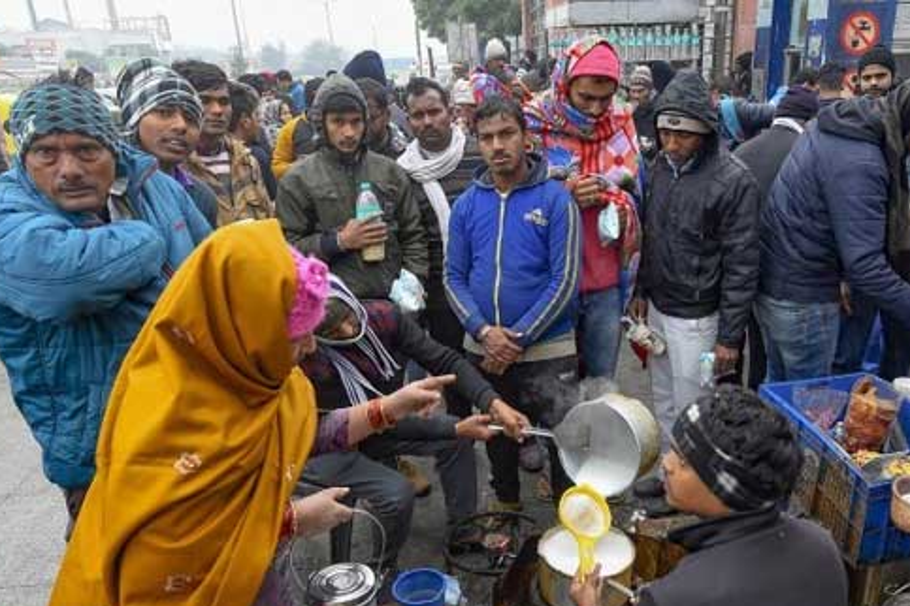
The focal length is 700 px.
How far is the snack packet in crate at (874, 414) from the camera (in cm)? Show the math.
Endpoints: (871, 376), (853, 452)
Real size: about 31.1 cm
Size in the image = sqrt((871 - 853)^2 + (452 - 376)^2) = 78 px
Depth = focal length * real size / size in the image = 700 * 31.1 / 78 = 279.1 cm
